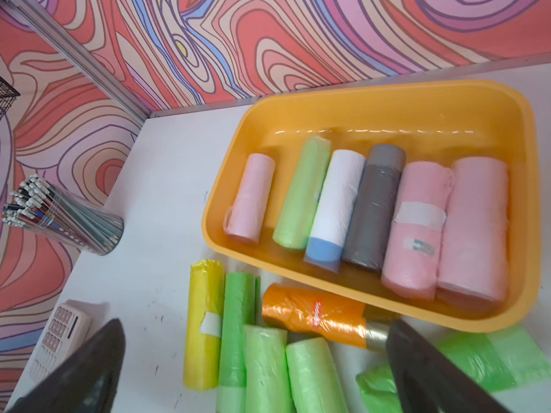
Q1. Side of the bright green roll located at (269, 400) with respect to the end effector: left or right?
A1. right

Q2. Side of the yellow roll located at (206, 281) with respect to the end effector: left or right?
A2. left

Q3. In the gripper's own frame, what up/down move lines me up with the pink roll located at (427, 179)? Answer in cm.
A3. 4.9 down

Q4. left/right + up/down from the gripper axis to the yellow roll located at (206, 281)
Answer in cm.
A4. 6.9 left, then 20.4 down

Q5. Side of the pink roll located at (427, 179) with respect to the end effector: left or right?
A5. right

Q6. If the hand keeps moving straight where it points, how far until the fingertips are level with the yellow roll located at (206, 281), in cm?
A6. 22.1

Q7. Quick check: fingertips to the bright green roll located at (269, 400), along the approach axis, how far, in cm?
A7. 9.4

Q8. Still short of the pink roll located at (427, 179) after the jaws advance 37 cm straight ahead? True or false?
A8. false

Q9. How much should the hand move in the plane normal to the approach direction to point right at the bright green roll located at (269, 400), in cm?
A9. 1.4 right, then 22.6 down

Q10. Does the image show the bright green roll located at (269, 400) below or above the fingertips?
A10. below

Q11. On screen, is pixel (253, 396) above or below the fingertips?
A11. below

